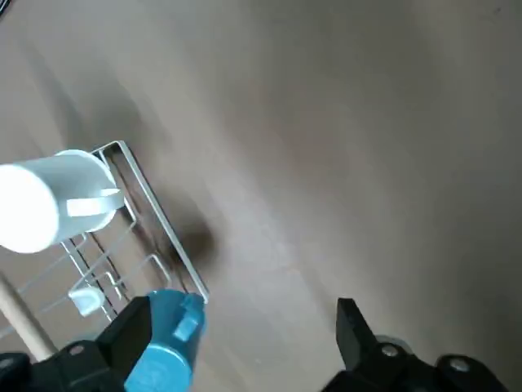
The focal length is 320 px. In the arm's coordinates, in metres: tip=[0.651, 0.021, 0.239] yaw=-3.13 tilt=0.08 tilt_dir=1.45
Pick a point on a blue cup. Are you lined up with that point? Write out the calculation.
Blue cup: at (166, 342)
Going straight down, the gripper lands at: (260, 202)
Offset right in the image: about -0.070 m
Offset up in the image: about -0.078 m
Image right, in the arm's axes = (cos(yaw), sin(yaw)) = (cos(-3.13), sin(-3.13)) = (-1.000, -0.012)
Image up, in the arm's axes = (-sin(yaw), cos(yaw)) = (0.012, -1.000)
Move = offset right * image right + offset up * image up = -0.070 * (-1.000, -0.012) + (-0.078) * (0.012, -1.000) = (0.069, 0.079) m
New position = tip + move = (0.651, 0.021) + (0.069, 0.079) = (0.720, 0.100) m
Distance to move = sqrt(0.069^2 + 0.079^2) = 0.105 m
Lined up (within 0.02 m)? 0.105 >= 0.02, so no
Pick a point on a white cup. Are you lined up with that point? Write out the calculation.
White cup: at (53, 199)
Going straight down, the gripper lands at: (260, 202)
Offset right in the image: about -0.140 m
Offset up in the image: about 0.038 m
Image right, in the arm's axes = (cos(yaw), sin(yaw)) = (cos(-3.13), sin(-3.13)) = (-1.000, -0.012)
Image up, in the arm's axes = (-sin(yaw), cos(yaw)) = (0.012, -1.000)
Move = offset right * image right + offset up * image up = -0.140 * (-1.000, -0.012) + 0.038 * (0.012, -1.000) = (0.140, -0.036) m
New position = tip + move = (0.651, 0.021) + (0.140, -0.036) = (0.791, -0.015) m
Distance to move = sqrt(0.140^2 + (-0.036)^2) = 0.145 m
Lined up (within 0.02 m)? 0.145 >= 0.02, so no
